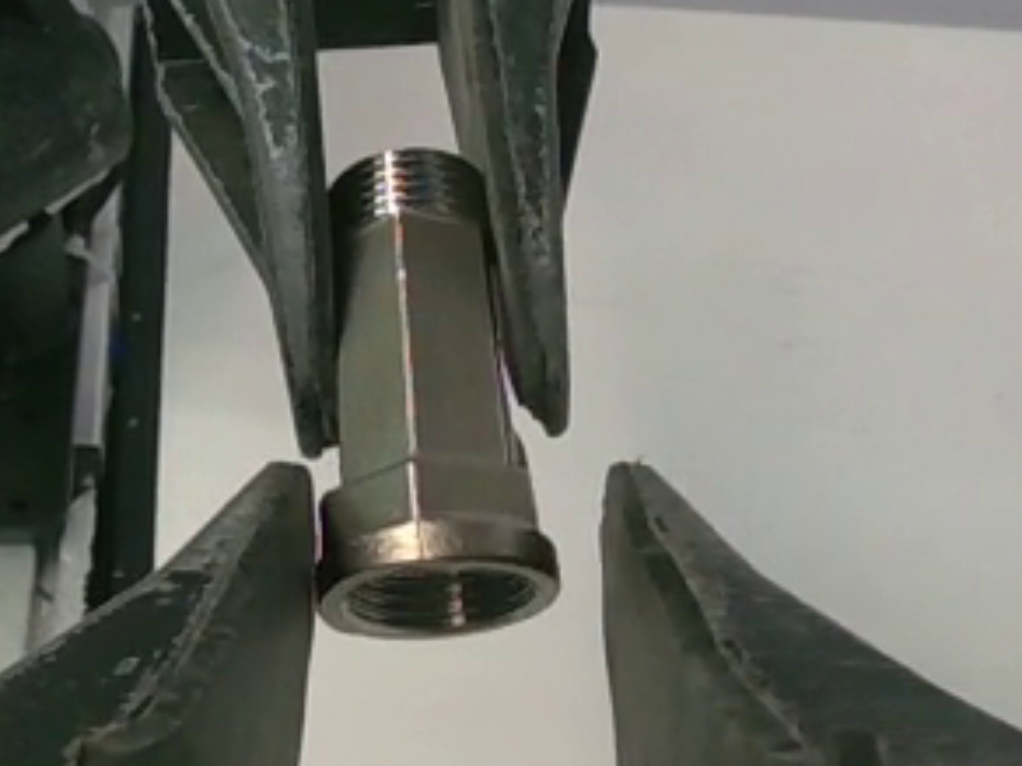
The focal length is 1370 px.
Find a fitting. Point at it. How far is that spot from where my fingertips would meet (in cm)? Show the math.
Where the fingertips would meet: at (455, 493), depth: about 14.9 cm
Fitting: at (435, 428), depth: about 14.5 cm
Ahead = object depth - fingertip depth = 14.5 - 14.9 = -0.4 cm
Right of the fingertips: about -0.2 cm
Down from the fingertips: about -0.7 cm
Straight-line distance = sqrt(ahead^2 + right^2 + down^2) = sqrt((-0.4)^2 + (-0.2)^2 + (-0.7)^2) = 0.8 cm
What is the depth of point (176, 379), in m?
0.53
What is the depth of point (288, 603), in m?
0.12
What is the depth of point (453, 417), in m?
0.15
